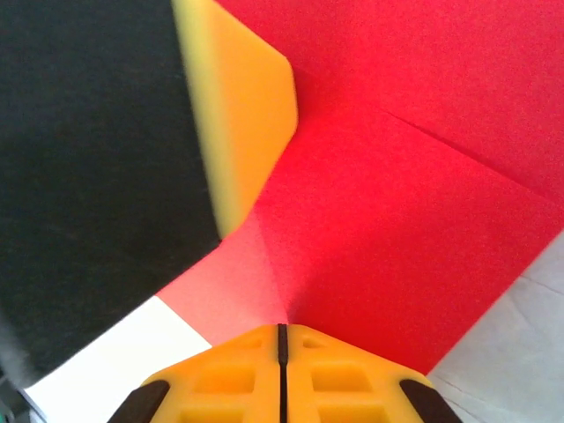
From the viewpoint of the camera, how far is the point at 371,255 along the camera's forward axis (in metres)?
0.08

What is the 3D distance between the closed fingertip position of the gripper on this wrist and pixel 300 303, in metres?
0.01

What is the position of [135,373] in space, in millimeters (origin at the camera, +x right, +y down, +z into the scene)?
(-63, 71, 151)

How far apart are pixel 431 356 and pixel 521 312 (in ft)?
0.07

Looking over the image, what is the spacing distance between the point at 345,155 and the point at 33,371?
6.7 centimetres

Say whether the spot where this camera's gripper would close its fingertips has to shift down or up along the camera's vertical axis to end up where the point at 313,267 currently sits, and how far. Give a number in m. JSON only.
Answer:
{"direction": "up", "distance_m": 0.021}

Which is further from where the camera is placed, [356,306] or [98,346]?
[98,346]

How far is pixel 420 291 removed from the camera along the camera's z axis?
7.6 cm

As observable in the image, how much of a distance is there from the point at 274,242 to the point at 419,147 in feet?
0.14

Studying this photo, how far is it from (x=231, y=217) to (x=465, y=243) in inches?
1.86

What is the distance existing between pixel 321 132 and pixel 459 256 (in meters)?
0.04

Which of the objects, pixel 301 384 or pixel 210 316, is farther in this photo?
pixel 210 316

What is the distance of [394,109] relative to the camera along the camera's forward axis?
70 millimetres

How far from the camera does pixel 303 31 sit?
0.249 feet

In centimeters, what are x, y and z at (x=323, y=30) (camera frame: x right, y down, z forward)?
(1.0, -3.9, 7.4)

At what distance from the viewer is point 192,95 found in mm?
47

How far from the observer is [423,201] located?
71 mm

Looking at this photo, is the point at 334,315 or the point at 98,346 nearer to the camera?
the point at 334,315

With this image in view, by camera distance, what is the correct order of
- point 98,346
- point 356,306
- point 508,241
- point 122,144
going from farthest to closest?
point 98,346, point 356,306, point 508,241, point 122,144

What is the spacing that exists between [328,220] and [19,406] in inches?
11.09

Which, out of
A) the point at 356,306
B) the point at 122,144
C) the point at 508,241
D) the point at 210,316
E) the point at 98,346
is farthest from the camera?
the point at 98,346

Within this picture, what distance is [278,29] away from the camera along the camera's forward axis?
0.259 ft

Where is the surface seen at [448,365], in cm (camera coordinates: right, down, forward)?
(3.8, 3.4, 7.7)

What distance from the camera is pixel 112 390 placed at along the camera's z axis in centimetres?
16.8

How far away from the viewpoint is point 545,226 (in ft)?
0.20

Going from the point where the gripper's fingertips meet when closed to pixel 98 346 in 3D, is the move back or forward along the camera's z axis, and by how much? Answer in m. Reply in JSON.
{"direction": "forward", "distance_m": 0.071}

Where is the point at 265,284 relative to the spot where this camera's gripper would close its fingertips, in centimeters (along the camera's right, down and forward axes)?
(-0.5, -1.5, 0.6)
